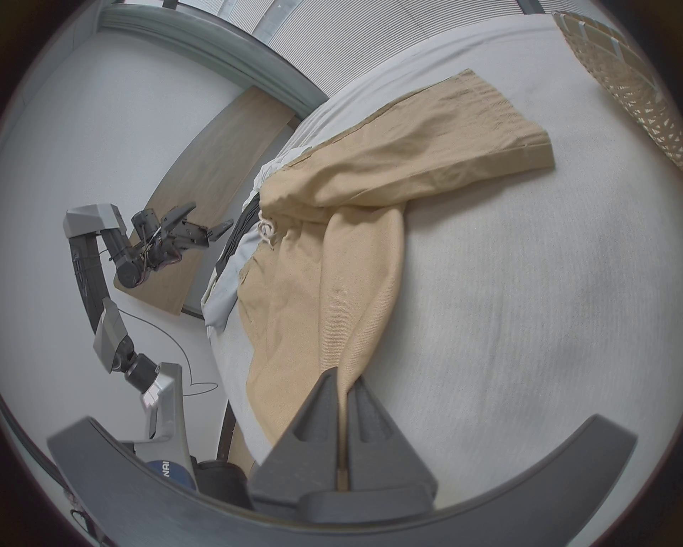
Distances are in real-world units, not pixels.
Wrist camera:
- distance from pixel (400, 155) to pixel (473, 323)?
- 14.3 centimeters.
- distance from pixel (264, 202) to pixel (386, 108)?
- 25.7 centimeters.
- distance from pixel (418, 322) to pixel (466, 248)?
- 5.4 centimeters.
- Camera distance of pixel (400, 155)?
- 14.0 centimeters.
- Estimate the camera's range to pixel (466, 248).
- 9.9 centimeters.
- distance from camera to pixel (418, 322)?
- 10.5 centimeters.
